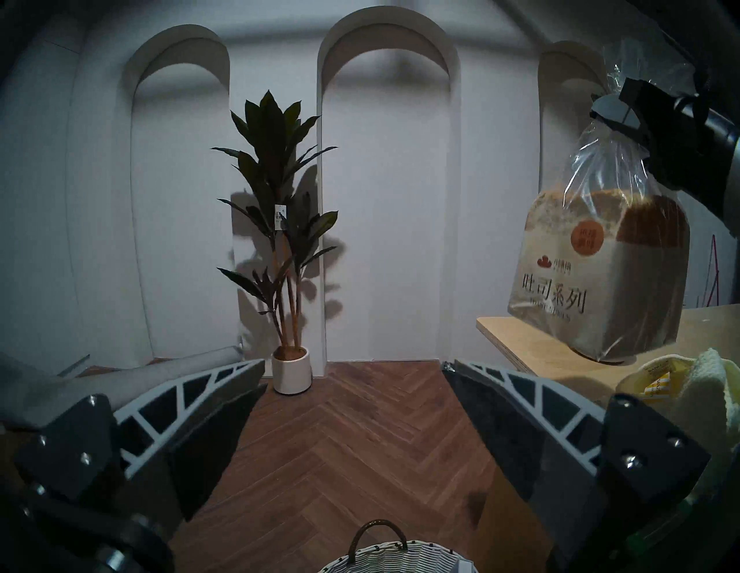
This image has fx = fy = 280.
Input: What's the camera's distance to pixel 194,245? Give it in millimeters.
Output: Maybe 1733 millimeters.
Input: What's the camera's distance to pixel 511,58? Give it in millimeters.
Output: Maybe 1394 millimeters.
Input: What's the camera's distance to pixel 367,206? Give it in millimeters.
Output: Maybe 1738 millimeters.
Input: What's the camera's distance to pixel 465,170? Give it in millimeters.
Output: Maybe 1530 millimeters.
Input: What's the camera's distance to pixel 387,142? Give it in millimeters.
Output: Maybe 1660 millimeters.
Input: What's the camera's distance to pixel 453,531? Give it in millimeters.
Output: Maybe 784 millimeters.
